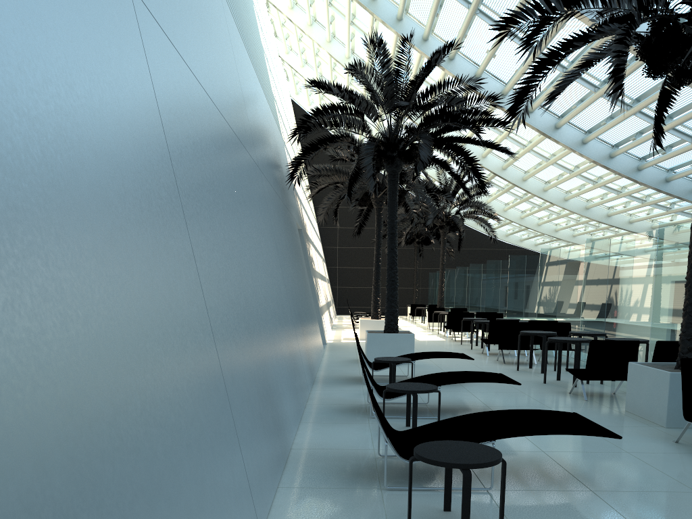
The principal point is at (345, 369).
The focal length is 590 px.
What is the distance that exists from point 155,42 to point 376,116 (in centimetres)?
981

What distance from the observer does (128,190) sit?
99.9 inches

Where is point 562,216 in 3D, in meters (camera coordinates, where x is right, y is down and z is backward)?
(9.88, -6.96, -26.88)

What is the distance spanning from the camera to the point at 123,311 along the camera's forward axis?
86.3 inches

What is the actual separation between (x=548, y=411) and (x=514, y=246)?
111ft

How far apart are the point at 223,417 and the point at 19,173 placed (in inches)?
74.7

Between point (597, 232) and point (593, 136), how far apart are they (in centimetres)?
1374

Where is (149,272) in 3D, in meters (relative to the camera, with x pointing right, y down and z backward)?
(-0.86, -0.43, -2.58)

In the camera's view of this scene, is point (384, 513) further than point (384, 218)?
No

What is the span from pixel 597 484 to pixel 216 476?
3.24 metres

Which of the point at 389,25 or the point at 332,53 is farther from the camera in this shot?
the point at 332,53

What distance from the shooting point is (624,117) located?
15380mm

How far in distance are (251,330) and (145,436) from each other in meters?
2.78

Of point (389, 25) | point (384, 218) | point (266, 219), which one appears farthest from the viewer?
point (384, 218)

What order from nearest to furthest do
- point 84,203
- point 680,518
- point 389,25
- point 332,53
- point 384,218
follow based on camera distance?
point 84,203 → point 680,518 → point 389,25 → point 332,53 → point 384,218

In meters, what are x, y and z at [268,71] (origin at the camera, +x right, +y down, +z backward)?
(-2.14, -8.22, -16.29)

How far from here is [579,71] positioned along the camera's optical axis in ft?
27.4

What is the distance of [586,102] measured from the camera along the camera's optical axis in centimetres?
1567

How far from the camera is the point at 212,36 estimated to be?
246 inches

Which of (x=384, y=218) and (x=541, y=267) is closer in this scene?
(x=541, y=267)

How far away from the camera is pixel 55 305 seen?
5.55 ft

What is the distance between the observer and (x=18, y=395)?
1421mm

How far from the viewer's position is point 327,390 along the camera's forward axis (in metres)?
9.02
